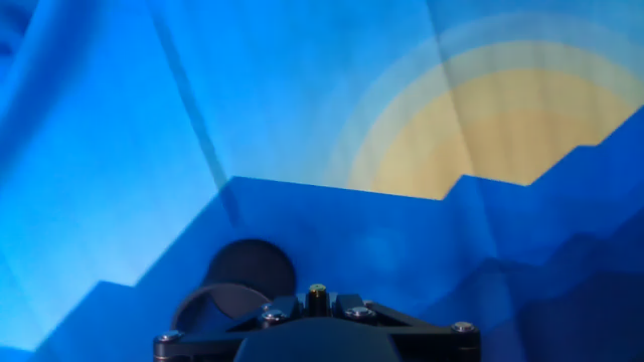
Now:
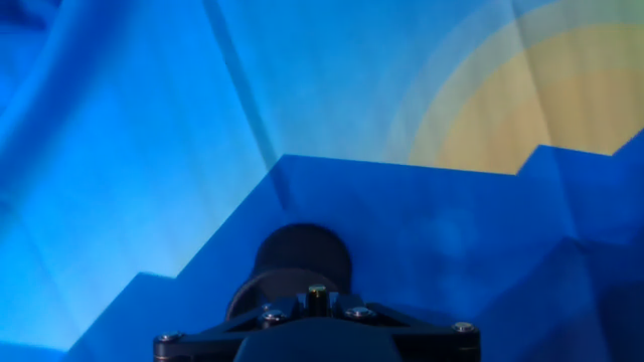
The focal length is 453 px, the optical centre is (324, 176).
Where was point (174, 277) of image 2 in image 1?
[132, 285]
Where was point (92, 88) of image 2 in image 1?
[57, 112]
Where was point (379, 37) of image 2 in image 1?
[320, 74]
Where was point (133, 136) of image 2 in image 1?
[94, 156]
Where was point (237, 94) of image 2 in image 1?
[191, 120]
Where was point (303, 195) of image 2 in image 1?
[250, 213]
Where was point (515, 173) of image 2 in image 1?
[441, 199]
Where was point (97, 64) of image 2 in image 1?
[62, 90]
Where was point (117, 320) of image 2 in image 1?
[78, 322]
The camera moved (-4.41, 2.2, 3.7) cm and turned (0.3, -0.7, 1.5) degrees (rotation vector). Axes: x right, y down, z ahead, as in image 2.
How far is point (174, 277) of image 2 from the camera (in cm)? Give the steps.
Same point in image 1: (132, 285)
Lens distortion: small
With the camera's turn undone = (132, 285) rotated by (-0.3, 0.7, -1.5) degrees = (141, 292)
Disparity in x = 141 − 174 = -33 px
Pixels from centre = 141 − 324 = -183 px
Depth = (focal length × move right − pixels from centre × move ahead) / disparity = (453 × (-4.41) − (-183) × 3.7) / (-33) = (-1997.73 − (-677.1)) / (-33) = -1320.63 / (-33) = 40.0 cm
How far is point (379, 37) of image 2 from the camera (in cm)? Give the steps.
Same point in image 1: (320, 74)
Lens distortion: small
With the camera's turn undone = (320, 74) rotated by (-0.3, 0.7, -1.5) degrees = (323, 77)
Disparity in x = 323 − 379 = -56 px
Pixels from centre = 323 − 324 = -1 px
Depth = (focal length × move right − pixels from centre × move ahead) / disparity = (453 × (-4.41) − (-1) × 3.7) / (-56) = (-1997.73 − (-3.7)) / (-56) = -1994.03 / (-56) = 35.6 cm
